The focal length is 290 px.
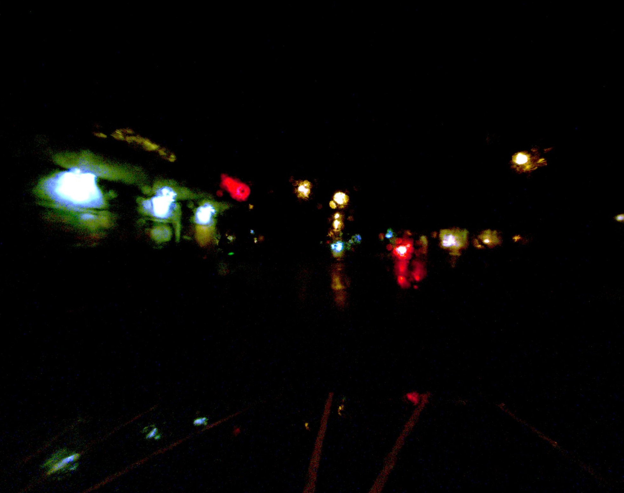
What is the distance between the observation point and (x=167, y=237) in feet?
42.6

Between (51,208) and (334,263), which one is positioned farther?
(334,263)

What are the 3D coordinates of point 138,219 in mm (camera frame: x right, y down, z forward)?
(-6329, -984, 11170)

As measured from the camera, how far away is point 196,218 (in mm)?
15576

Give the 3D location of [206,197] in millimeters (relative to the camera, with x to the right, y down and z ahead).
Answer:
(-4496, -2090, 12911)

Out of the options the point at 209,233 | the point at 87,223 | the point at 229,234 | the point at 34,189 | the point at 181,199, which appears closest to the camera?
the point at 34,189

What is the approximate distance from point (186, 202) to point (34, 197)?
6502mm

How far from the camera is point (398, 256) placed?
25.3m

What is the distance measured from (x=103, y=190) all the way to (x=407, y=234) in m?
33.3

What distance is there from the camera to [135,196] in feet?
35.9

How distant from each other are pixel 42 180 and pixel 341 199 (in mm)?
43577

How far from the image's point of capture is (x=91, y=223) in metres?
9.09

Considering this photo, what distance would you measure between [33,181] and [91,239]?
7.03 ft

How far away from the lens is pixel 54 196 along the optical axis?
26.1 ft

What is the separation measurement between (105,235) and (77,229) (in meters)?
1.00

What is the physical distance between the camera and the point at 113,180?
9187mm

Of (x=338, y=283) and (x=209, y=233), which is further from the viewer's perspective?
(x=209, y=233)

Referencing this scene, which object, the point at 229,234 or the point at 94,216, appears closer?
the point at 94,216

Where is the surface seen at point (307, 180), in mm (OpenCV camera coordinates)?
(-491, -10383, 46292)

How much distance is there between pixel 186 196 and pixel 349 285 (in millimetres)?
7629

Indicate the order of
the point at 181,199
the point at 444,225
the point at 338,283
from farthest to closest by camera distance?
the point at 444,225 > the point at 181,199 > the point at 338,283

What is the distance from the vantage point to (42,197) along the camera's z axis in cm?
767

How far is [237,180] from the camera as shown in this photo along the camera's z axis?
38.6 meters
